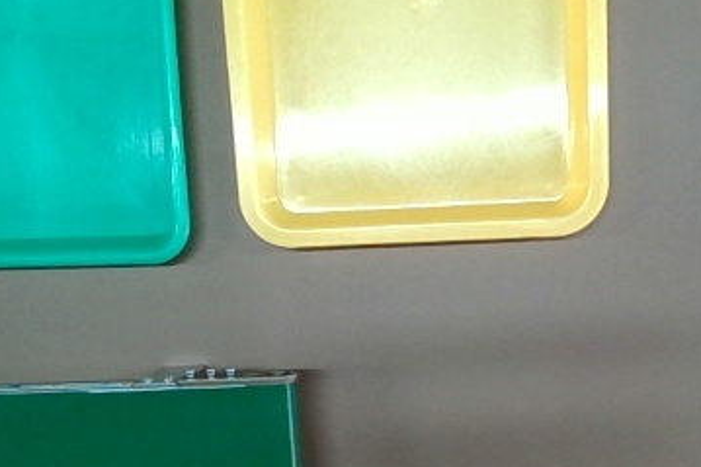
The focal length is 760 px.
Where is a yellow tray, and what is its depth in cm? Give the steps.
Pixel: (418, 6)
Endpoints: (229, 56), (606, 52)
Span in the image = sqrt((606 - 229)^2 + (56 - 52)^2) = 377 px
Physical span: about 26.3 cm
Distance = focal length * physical span / span in the image = 760 * 26.3 / 377 = 53.0 cm
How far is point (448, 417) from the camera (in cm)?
59.1
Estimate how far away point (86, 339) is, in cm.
59.2
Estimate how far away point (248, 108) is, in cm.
53.7
